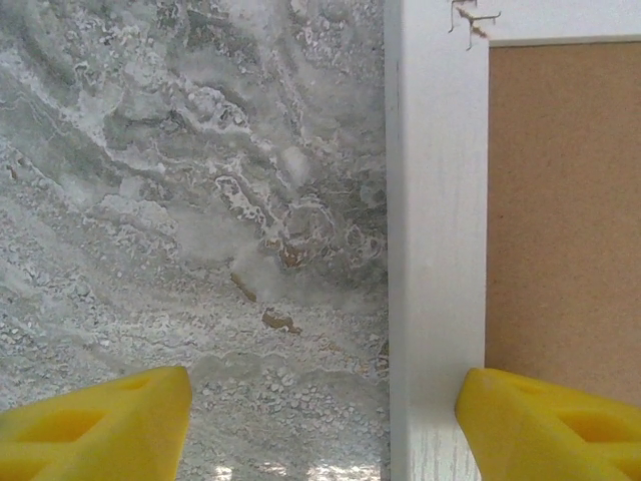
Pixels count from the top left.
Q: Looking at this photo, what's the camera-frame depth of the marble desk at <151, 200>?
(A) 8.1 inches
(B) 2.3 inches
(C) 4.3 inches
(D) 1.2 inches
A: (C) 4.3 inches
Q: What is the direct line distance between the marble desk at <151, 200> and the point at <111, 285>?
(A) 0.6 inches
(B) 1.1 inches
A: (B) 1.1 inches
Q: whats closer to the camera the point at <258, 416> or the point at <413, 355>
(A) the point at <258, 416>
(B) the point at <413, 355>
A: (B) the point at <413, 355>
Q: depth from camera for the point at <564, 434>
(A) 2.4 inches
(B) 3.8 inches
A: (A) 2.4 inches
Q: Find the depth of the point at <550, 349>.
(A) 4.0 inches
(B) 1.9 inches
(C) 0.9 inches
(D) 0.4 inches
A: (A) 4.0 inches
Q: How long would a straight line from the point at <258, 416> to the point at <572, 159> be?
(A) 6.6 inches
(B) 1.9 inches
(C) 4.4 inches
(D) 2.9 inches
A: (C) 4.4 inches
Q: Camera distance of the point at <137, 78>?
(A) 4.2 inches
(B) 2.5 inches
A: (A) 4.2 inches
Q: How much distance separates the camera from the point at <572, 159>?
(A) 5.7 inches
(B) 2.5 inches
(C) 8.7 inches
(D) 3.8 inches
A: (D) 3.8 inches
